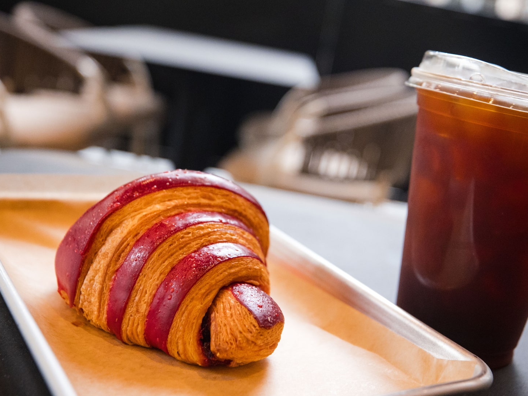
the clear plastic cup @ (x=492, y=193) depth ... 43.5 cm.
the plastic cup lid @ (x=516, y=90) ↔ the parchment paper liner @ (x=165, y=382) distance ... 20.5 cm.
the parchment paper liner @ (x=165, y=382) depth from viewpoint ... 37.9 cm.
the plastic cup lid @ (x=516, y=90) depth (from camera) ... 42.4 cm.
